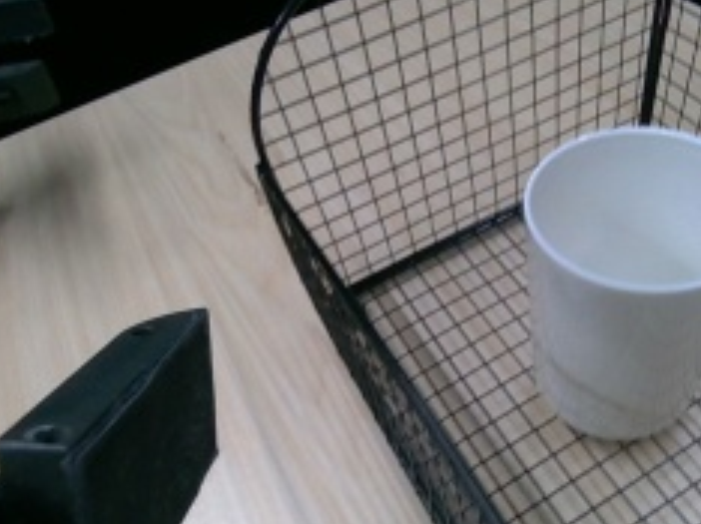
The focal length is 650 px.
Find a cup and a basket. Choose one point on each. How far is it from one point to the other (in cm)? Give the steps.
Cup: pixel (645, 199), depth ≈ 24.1 cm
Basket: pixel (609, 513), depth ≈ 24.8 cm
Offset across the image ≈ 12.0 cm
Depth offset = 24.8 − 24.1 = 0.7 cm
Straight-line distance = √(offset across the image² + depth offset²) = √(12.0² + 0.7²) = 12.0 cm
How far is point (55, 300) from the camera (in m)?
0.371
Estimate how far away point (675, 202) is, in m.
0.236
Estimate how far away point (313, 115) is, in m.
0.449
